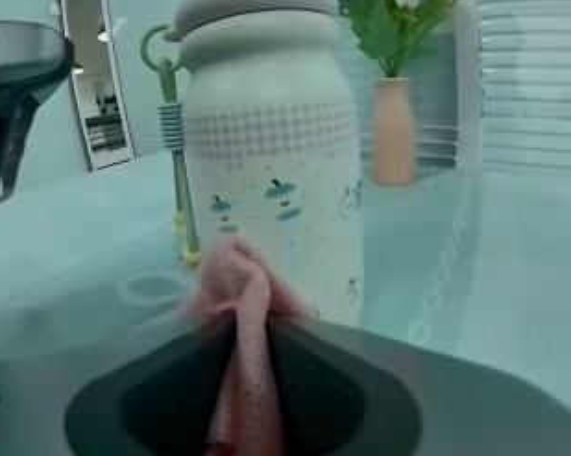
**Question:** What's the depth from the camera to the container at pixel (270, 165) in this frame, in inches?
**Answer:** 3.4 in

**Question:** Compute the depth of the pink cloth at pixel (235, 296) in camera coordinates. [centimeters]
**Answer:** 11.1 cm

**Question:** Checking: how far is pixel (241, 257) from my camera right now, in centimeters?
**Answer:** 10.9 cm

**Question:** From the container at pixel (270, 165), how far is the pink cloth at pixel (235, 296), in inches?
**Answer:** 2.2 in

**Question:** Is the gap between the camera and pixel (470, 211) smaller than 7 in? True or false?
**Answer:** false

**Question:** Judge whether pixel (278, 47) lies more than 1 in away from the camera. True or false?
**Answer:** true

